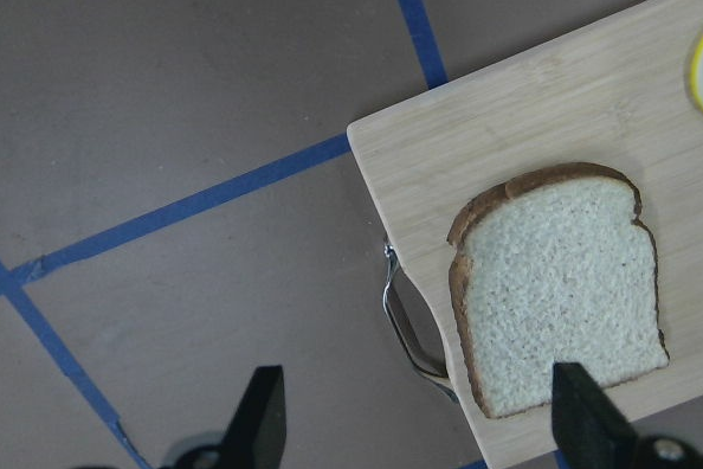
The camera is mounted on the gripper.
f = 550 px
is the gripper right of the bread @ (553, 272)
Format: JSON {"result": false}
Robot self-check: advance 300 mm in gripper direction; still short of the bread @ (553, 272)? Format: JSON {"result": false}
